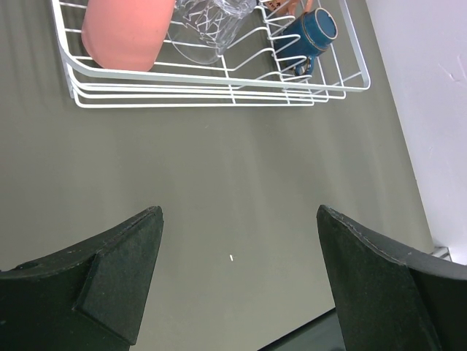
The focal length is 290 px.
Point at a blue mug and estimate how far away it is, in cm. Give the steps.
Pixel: (317, 28)
Edges: (288, 26), (323, 51)
Span in pixels = sqrt((323 - 288)^2 + (51 - 26)^2) = 43 px
Real span ≈ 6.5 cm
Distance = focal length * real span / span in pixels = 290 * 6.5 / 43 = 43.8 cm
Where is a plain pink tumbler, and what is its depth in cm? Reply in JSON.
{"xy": [124, 33], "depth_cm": 24.6}
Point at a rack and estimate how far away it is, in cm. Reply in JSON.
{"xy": [124, 88], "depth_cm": 31.1}
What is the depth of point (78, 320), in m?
0.074
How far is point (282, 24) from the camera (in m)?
0.508
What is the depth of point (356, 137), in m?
0.572
